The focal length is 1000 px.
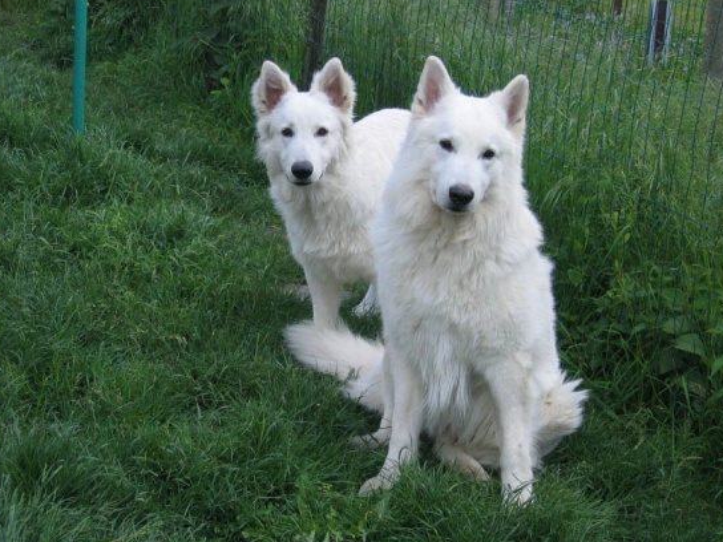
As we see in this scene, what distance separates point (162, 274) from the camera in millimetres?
4987

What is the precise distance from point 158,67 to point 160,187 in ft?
7.78

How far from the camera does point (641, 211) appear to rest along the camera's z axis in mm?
4563

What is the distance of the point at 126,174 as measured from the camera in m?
5.81

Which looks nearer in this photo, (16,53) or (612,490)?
(612,490)

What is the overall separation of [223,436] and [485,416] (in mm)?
1004

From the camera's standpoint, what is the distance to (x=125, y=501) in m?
3.21

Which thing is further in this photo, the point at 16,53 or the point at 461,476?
the point at 16,53

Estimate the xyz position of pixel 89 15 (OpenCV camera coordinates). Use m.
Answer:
(-2.45, -2.31, 9.04)

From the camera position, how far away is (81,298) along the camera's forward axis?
4.51 meters

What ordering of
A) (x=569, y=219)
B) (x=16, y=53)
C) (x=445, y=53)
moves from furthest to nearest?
(x=16, y=53) > (x=445, y=53) > (x=569, y=219)

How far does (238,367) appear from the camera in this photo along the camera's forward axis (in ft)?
13.8

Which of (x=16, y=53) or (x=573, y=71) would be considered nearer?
(x=573, y=71)

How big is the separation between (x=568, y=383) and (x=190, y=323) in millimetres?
1702

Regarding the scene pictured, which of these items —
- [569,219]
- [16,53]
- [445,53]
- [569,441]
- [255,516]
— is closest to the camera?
[255,516]

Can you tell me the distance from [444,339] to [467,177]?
1.93 ft

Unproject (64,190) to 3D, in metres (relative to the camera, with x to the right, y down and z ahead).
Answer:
(-1.65, -0.45, 5.57)

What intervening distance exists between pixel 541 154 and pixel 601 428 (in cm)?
160

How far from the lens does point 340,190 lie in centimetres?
495

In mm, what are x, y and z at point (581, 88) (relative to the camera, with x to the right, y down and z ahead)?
(1109, -922, 5055)

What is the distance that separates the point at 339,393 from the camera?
13.5 feet

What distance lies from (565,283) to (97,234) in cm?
236

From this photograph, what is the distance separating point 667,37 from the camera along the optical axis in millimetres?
5440
